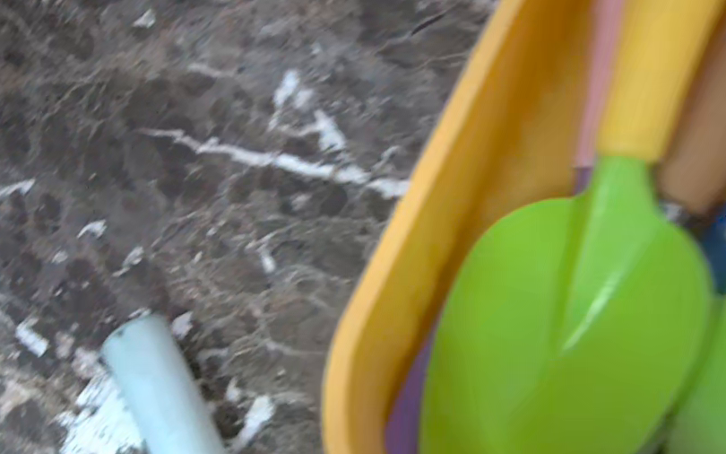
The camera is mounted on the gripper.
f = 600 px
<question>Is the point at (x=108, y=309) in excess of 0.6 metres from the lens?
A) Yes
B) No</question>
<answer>B) No</answer>
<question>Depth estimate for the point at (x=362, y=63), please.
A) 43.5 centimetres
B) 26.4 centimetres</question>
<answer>B) 26.4 centimetres</answer>
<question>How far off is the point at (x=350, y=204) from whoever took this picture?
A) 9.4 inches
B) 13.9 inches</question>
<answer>A) 9.4 inches</answer>
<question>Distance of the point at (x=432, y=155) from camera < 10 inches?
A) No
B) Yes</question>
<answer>B) Yes</answer>
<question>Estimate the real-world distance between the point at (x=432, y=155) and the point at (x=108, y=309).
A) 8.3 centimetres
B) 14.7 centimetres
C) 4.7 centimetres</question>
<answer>B) 14.7 centimetres</answer>
